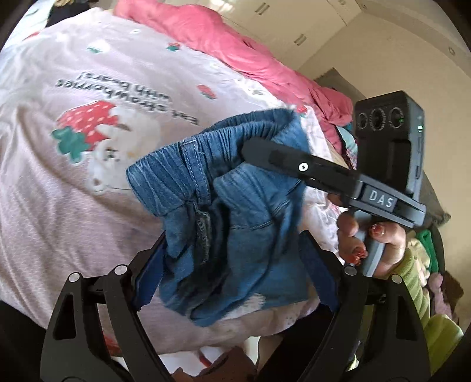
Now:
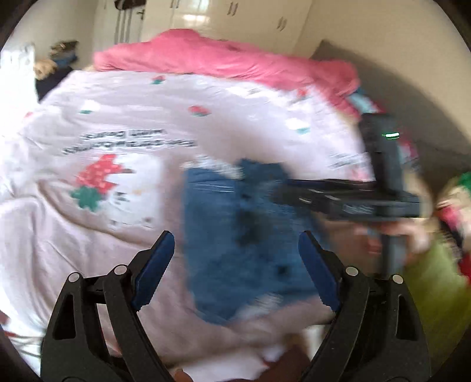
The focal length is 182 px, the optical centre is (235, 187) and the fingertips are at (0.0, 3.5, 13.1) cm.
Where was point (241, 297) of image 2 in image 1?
[226, 295]
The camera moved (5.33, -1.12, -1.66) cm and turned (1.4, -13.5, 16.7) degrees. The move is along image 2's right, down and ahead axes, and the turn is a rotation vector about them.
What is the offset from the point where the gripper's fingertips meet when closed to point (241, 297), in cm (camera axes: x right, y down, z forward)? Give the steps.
Match in image 1: (226, 295)
Lens distortion: large, but it has little effect on this depth
Corrected for the turn = (226, 295) rotated by (-1.4, 13.5, -16.7) degrees = (303, 297)
Disparity in x = 303 - 241 = 62 px
Pixels from centre = 303 - 235 = 68 px
Depth = (focal length * move right - pixels from centre * move ahead) / disparity = (182 * 5.33 - 68 * (-1.66)) / 62 = (970.06 - (-112.88)) / 62 = 1082.94 / 62 = 17.5 cm
Right of the camera ≈ 0.7 cm
Down from the camera ≈ 12.3 cm
Offset = (right, down, depth) - fingertips = (0.7, 12.3, 17.5) - (0.0, 3.5, 13.1) = (0.7, 8.8, 4.4) cm
Between the fingers? no
